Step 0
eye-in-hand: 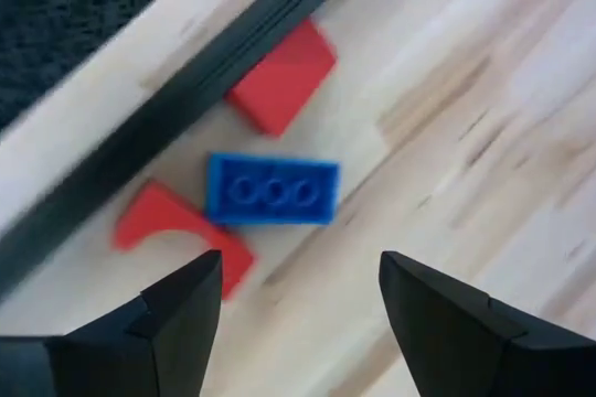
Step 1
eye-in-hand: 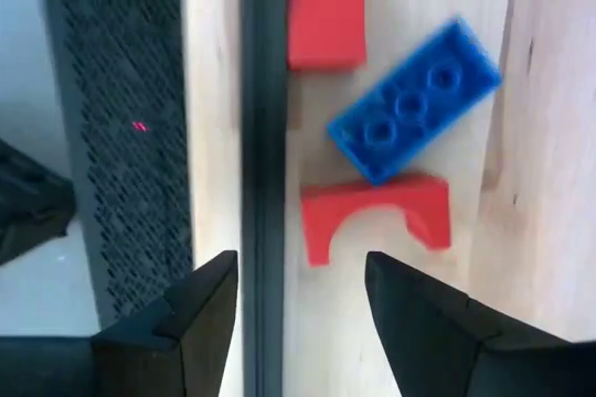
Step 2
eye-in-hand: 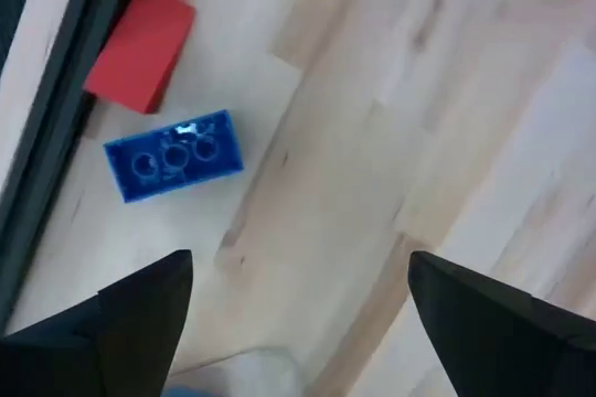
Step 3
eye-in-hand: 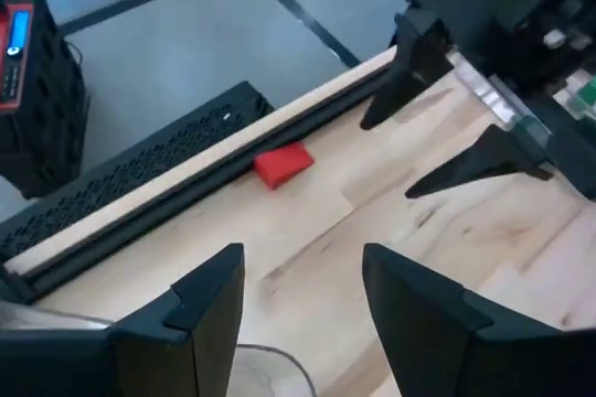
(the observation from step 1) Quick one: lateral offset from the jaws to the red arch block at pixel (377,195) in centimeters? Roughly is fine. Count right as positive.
3
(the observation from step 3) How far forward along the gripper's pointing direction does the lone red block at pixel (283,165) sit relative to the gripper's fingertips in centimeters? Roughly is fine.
25
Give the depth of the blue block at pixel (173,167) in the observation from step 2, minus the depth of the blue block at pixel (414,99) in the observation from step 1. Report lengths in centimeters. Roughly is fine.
3
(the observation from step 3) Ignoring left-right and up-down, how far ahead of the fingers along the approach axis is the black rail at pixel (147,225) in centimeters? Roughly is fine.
20
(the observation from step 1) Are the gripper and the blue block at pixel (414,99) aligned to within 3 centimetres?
Nope
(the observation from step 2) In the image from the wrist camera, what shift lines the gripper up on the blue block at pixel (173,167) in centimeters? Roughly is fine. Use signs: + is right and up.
-6, 1
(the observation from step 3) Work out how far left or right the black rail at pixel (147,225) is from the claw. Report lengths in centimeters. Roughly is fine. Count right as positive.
-12
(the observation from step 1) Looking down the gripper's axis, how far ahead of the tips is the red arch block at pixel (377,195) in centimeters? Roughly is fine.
4
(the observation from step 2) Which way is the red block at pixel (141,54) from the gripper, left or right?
left
